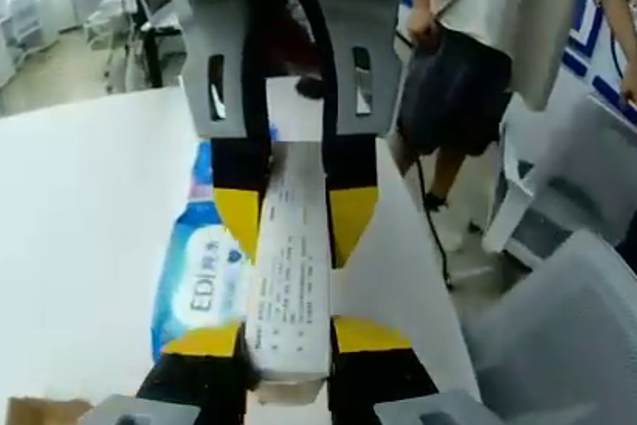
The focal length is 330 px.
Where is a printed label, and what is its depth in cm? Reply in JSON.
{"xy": [292, 273], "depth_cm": 11.8}
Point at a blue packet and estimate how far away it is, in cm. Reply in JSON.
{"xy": [197, 273], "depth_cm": 28.2}
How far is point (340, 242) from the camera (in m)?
0.14
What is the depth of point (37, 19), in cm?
303.0
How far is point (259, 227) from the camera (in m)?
0.14
